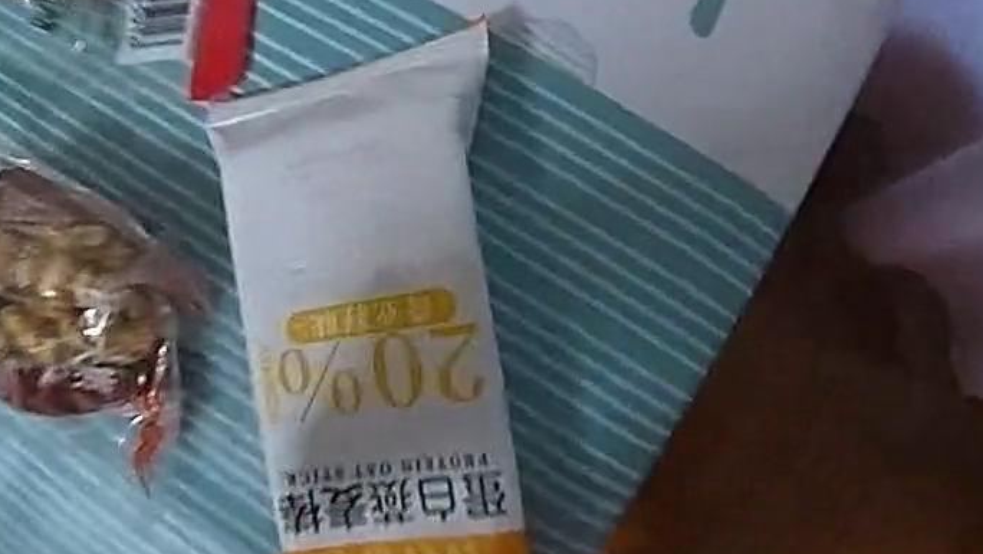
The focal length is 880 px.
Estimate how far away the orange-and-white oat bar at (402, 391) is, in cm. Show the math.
Physical size ~ 4.2 cm
Edge pixels: (256, 410), (503, 379)
Apparent size = sqrt((503 - 256)**2 + (410 - 379)**2) = 249 px
Distance = focal length * physical size / apparent size = 880 * 4.2 / 249 = 14.8 cm
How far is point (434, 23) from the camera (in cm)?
15.4
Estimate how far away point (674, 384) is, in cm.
15.3
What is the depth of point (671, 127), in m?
0.149
